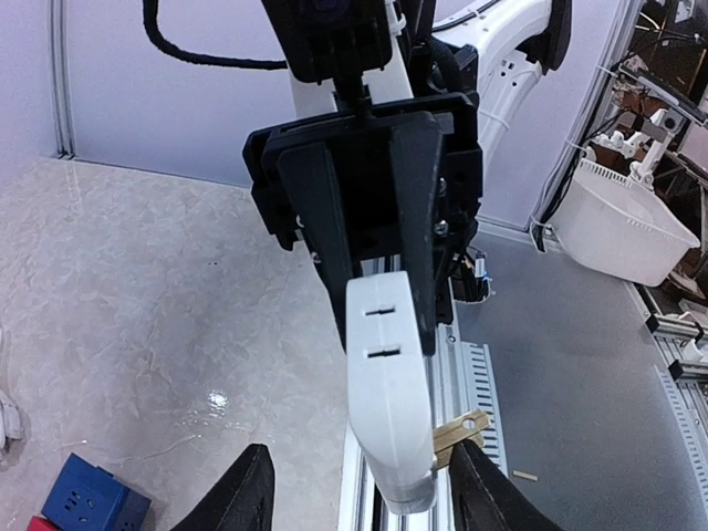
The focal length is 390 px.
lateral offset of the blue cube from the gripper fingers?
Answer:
left: 7.5 inches
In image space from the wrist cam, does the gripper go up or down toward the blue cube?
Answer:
down
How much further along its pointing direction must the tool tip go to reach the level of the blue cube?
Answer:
1.6 inches
